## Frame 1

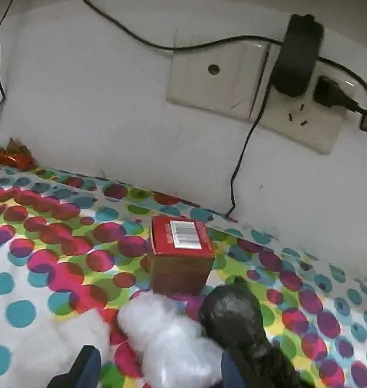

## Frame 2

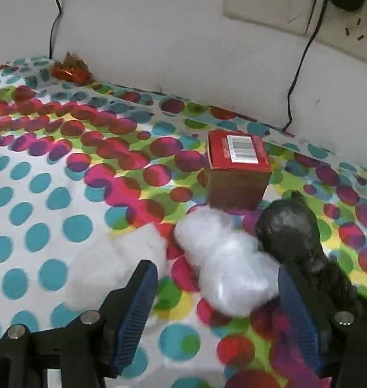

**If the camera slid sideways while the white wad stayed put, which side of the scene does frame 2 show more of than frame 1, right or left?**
left

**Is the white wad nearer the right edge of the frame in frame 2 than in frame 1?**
yes

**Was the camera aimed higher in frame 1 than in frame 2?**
yes

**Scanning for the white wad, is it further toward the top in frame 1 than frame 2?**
no

